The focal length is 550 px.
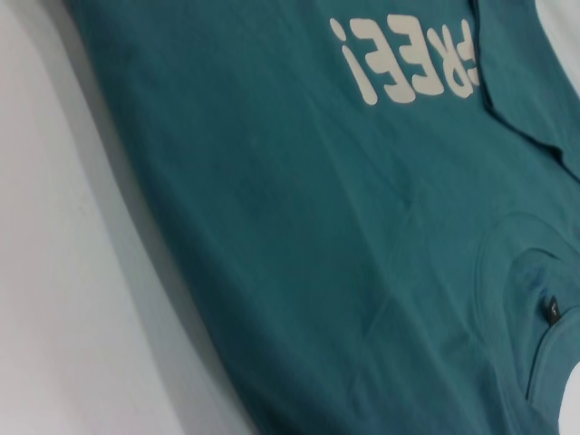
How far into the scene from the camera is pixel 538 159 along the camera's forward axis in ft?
1.34

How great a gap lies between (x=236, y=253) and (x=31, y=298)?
0.07 meters

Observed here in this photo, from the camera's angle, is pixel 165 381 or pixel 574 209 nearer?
pixel 165 381

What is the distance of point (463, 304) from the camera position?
0.914ft

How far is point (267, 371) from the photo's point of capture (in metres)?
0.19

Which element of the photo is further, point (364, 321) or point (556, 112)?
point (556, 112)

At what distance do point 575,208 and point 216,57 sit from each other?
0.33 m

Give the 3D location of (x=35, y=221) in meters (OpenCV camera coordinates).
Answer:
(-0.071, 0.000, 0.159)

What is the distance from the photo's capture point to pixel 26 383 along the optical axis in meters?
0.14

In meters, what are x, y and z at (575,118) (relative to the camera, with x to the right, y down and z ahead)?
(0.251, -0.089, 0.480)

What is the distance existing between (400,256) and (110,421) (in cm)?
15.1

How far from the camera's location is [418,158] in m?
0.30

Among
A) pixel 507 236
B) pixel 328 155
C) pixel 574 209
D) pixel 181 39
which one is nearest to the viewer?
pixel 181 39

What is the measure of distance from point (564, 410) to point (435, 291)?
0.12 m

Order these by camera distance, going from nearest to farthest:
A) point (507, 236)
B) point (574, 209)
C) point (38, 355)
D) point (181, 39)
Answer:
1. point (38, 355)
2. point (181, 39)
3. point (507, 236)
4. point (574, 209)

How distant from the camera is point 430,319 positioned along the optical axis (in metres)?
0.26

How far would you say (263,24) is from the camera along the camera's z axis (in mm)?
251

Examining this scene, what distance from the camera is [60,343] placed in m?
0.15

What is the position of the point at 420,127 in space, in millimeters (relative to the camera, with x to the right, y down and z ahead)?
(77, -53, 313)

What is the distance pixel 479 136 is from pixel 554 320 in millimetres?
123

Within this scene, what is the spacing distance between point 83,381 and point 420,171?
20.4 centimetres

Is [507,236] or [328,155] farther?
[507,236]

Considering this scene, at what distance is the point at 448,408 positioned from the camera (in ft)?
0.78
